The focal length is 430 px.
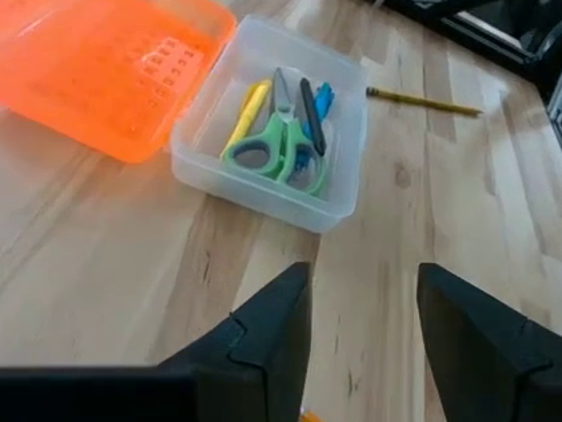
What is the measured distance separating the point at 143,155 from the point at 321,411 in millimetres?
191

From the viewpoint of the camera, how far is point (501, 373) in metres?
0.060

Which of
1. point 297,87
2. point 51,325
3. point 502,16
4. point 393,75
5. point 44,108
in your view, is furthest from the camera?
point 502,16

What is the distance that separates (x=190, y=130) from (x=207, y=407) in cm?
29.0

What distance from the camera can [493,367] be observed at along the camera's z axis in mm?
63

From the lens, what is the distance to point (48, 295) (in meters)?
0.236

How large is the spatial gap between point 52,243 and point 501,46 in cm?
73.3

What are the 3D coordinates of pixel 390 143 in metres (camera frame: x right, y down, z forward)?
(0.112, -0.068, 0.430)

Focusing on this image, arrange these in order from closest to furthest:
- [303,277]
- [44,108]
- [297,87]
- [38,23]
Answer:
[303,277]
[44,108]
[38,23]
[297,87]

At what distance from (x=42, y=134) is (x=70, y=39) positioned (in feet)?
0.316

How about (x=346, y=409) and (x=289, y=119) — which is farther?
(x=289, y=119)

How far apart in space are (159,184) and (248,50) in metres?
0.192

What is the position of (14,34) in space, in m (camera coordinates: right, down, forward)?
(-0.180, -0.120, 0.314)

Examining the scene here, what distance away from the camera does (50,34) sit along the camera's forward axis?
1.116 feet

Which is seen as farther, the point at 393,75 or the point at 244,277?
the point at 393,75

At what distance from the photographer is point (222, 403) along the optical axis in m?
0.047

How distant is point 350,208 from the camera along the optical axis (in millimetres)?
298

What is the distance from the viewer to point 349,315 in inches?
11.20

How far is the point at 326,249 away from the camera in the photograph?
1.033 feet

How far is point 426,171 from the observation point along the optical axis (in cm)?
42.1

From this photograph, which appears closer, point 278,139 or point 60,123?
point 60,123

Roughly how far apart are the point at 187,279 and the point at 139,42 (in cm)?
23.1

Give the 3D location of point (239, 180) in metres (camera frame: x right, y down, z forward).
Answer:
(-0.026, -0.019, 0.284)
